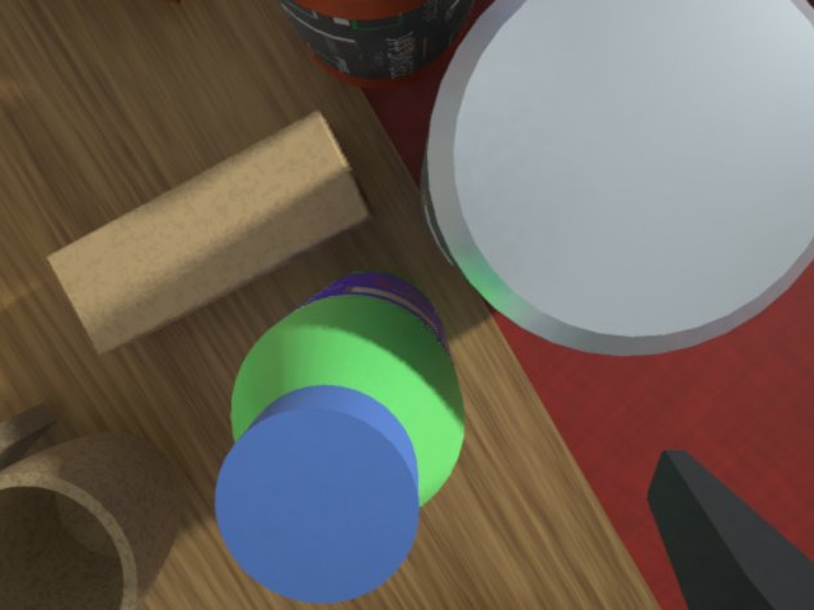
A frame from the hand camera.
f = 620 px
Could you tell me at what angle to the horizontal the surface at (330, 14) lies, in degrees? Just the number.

89

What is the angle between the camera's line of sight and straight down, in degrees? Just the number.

7

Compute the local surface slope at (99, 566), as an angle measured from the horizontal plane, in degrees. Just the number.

79

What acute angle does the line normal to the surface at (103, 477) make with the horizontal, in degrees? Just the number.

2

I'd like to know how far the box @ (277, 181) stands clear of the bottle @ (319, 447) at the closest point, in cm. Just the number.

1.3

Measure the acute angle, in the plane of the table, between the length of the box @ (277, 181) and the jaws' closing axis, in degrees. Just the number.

27

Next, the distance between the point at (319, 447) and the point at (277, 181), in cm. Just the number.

11.6

